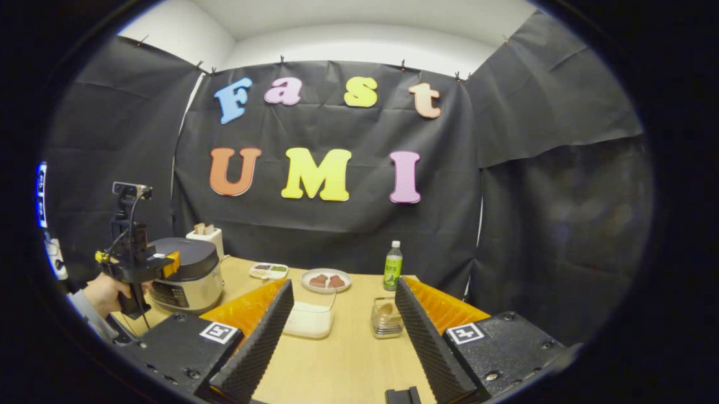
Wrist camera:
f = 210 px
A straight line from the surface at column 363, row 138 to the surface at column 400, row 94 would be four hundred fourteen millimetres long.
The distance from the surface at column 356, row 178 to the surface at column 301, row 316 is seven hundred eighty-seven millimetres.
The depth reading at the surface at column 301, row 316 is four hundred five millimetres.
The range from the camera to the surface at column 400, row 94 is one thousand sixty-three millimetres.
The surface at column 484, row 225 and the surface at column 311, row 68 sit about one thousand four hundred thirty-six millimetres from each other.
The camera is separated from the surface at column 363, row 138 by one thousand fifty-eight millimetres.
